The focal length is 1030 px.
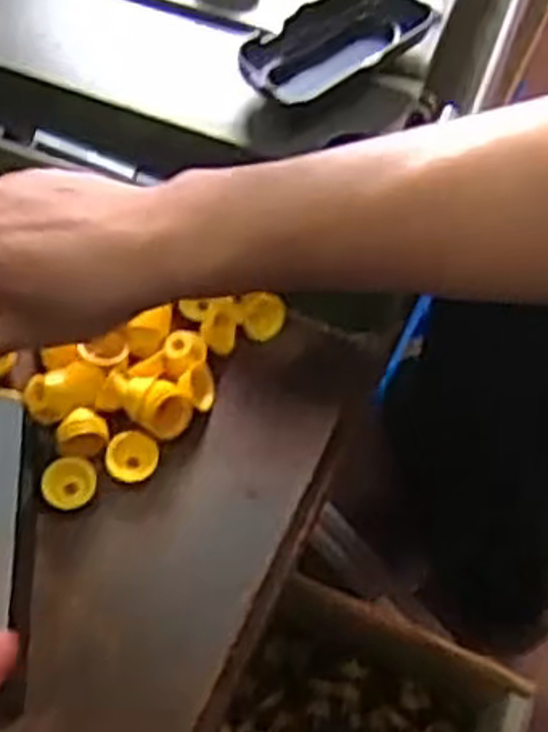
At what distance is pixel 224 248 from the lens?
0.42 meters

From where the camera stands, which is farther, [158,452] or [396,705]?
[396,705]

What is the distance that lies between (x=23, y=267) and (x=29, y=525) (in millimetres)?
124

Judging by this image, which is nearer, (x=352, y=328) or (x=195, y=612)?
(x=195, y=612)

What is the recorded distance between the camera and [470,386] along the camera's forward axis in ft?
2.64

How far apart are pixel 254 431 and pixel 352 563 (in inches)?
15.66

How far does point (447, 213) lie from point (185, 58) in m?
0.20

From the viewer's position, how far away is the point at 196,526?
49.0cm

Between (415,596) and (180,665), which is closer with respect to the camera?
(180,665)

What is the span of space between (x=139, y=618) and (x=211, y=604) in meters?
0.03

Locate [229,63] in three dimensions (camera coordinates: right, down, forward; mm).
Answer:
(-24, -161, 537)

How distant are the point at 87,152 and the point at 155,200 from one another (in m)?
0.13

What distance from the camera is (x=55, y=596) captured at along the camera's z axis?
0.47 metres

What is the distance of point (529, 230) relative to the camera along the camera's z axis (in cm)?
41.5

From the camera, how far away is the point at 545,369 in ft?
2.60

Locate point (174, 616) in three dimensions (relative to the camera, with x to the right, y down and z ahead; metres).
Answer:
(-0.044, 0.111, 0.472)

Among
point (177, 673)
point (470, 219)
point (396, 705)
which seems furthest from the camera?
point (396, 705)

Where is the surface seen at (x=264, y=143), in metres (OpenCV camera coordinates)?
(-0.005, -0.114, 0.522)

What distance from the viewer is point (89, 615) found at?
46.7 cm

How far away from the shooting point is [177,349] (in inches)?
20.37

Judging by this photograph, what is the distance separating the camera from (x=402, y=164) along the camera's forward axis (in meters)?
0.41

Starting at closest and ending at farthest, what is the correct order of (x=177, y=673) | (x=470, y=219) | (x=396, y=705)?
(x=470, y=219) → (x=177, y=673) → (x=396, y=705)

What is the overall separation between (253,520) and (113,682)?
94mm
